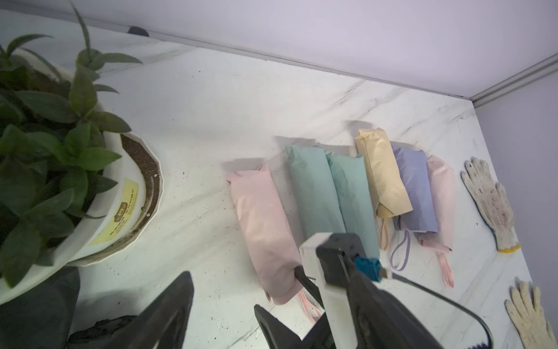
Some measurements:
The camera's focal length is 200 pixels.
- Suppose two copies of the potted plant slid sideways at the same speed in opposite directions. Which way, right or left, is the one that exits the photo last going?
1: right 2: left
- 1
- Starting from the centre of the picture, which direction leads away from the potted plant, right or left?
1: right 2: left
- 1
